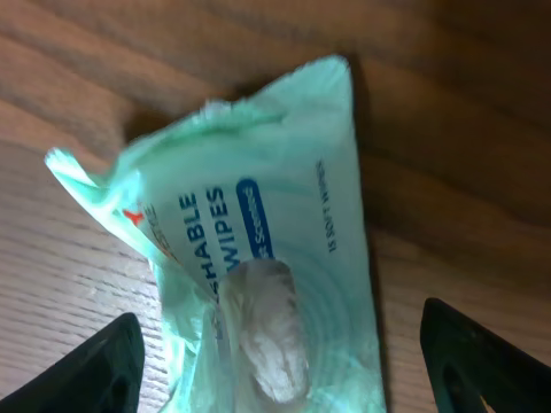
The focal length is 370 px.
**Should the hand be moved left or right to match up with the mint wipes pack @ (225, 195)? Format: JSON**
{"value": "left"}

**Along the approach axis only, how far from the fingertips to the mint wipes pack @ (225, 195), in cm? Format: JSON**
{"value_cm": 1}

